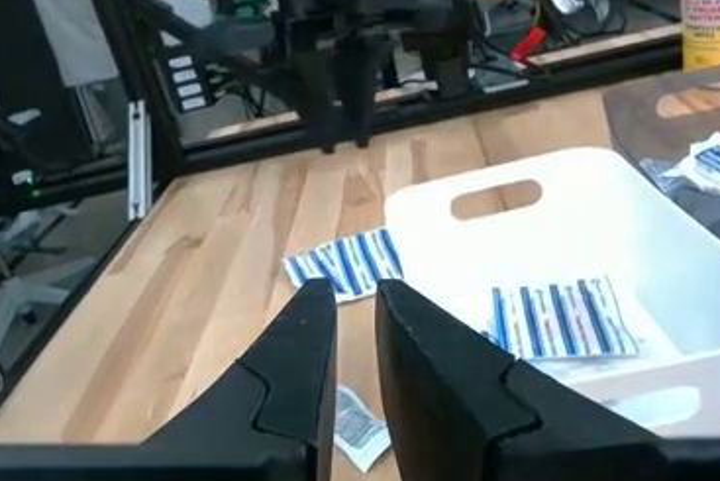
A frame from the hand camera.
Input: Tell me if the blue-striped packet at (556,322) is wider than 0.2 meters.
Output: nope
